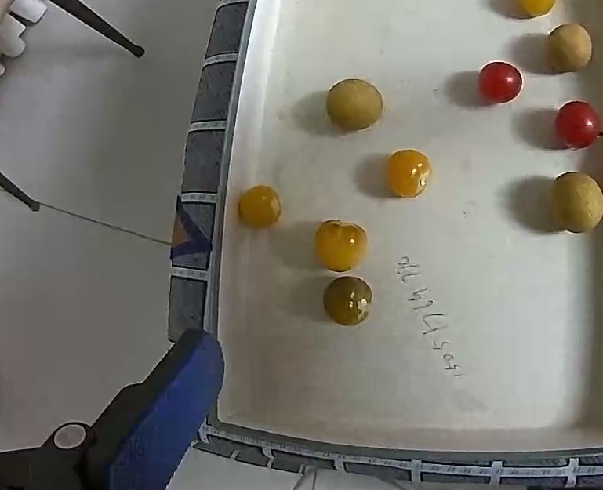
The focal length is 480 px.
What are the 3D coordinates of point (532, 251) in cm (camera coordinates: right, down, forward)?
(10.7, 0.4, 20.8)

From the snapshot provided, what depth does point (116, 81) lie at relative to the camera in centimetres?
103.0

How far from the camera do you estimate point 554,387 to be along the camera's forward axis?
0.200 m

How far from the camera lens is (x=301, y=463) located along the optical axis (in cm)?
24.0

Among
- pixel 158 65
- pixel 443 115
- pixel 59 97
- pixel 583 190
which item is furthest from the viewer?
pixel 59 97

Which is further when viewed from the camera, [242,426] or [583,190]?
[242,426]

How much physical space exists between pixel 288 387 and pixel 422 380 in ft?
0.222

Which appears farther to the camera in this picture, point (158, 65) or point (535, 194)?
point (158, 65)

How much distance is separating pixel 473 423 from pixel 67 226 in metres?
1.044

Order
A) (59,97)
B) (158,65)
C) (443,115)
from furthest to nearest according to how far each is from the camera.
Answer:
(59,97) → (158,65) → (443,115)

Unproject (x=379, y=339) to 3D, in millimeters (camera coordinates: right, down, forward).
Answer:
(36, 46, 228)

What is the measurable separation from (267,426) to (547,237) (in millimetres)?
162

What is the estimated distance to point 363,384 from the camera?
229mm

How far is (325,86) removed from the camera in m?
0.251

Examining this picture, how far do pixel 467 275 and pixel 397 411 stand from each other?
0.075 metres

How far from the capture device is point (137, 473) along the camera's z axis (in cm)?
8.1

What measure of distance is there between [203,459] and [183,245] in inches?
28.94

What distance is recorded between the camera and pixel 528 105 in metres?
0.214

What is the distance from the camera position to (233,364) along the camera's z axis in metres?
0.235

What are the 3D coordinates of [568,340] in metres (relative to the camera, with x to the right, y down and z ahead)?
(0.122, 0.048, 0.199)

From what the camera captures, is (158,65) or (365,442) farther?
(158,65)

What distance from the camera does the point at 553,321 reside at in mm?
202

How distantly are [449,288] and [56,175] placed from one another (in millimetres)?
1099
